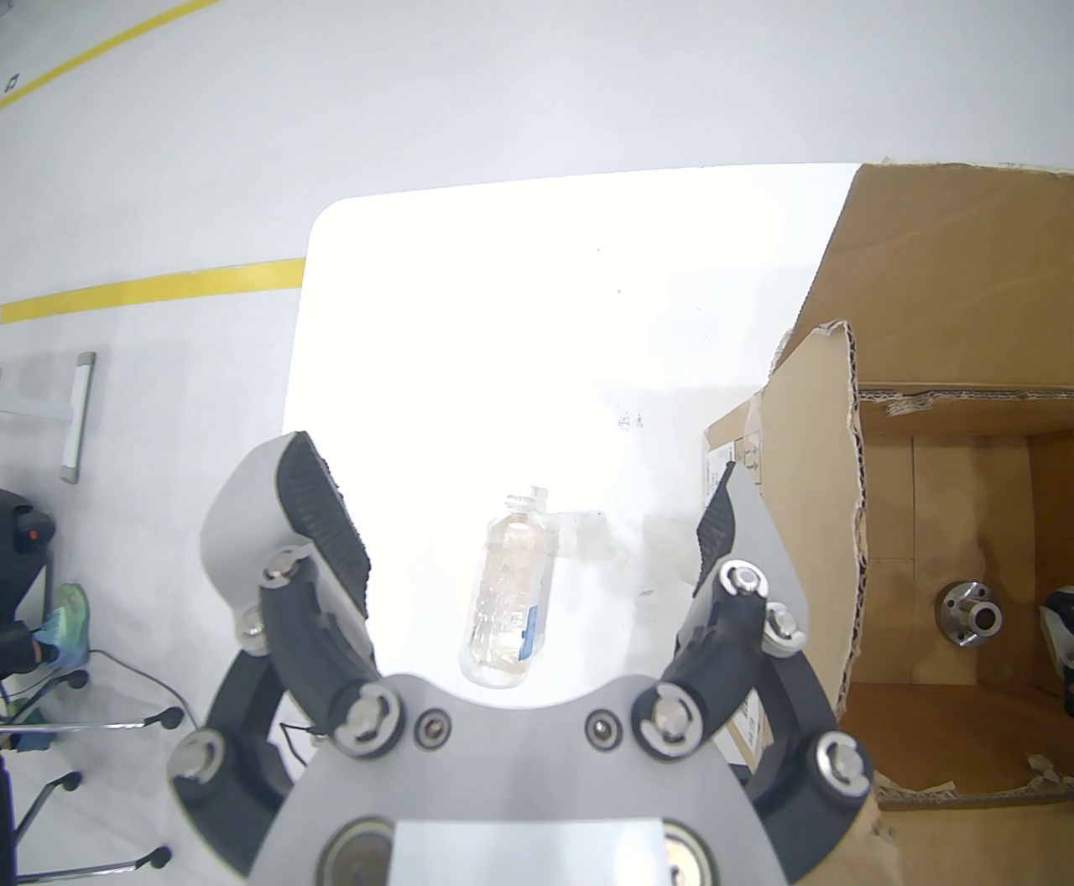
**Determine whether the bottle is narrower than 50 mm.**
no

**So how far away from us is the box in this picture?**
Its depth is about 349 mm.

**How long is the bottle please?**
around 209 mm

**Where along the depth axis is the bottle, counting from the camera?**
Around 407 mm.

